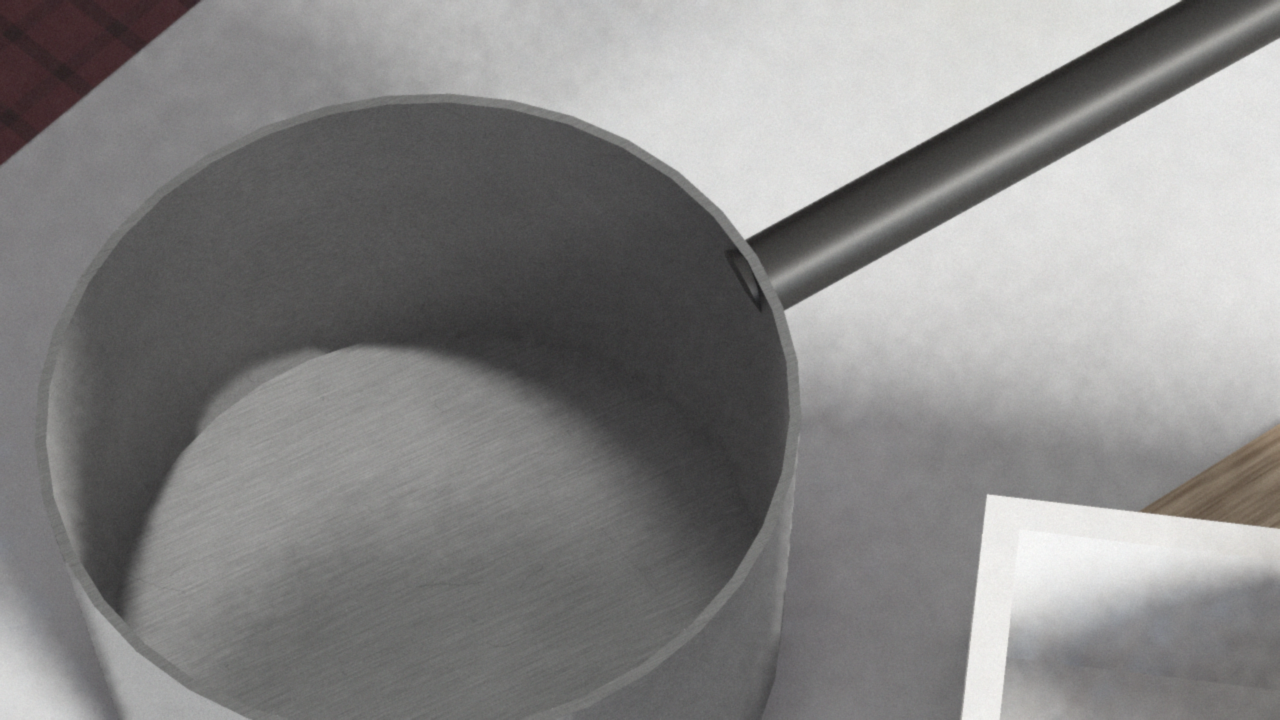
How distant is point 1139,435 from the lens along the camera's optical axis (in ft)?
3.642

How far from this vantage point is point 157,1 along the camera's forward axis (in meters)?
2.039

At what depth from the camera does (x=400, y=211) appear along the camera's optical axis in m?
1.077

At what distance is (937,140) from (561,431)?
0.160 metres

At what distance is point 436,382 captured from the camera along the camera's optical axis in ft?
3.670

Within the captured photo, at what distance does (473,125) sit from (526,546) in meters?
0.128

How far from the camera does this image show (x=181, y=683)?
941 mm

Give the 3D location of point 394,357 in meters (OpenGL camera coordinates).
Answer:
(-0.073, 0.001, -1.124)

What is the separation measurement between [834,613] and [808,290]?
0.114 m

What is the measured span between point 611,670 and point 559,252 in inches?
4.76

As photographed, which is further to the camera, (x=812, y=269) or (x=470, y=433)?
(x=470, y=433)

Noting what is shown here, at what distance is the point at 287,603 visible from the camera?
1.079 metres

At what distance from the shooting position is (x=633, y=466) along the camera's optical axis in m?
1.102

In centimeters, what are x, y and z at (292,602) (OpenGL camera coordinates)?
(-9.9, -6.9, -107.9)

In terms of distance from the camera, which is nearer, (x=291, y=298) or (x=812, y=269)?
(x=812, y=269)

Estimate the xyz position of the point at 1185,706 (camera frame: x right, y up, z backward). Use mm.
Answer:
(153, -97, -1057)

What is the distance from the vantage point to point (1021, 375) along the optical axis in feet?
3.680

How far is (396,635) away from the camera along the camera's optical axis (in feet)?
3.521

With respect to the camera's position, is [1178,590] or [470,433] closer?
[1178,590]

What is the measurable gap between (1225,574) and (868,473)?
133 millimetres
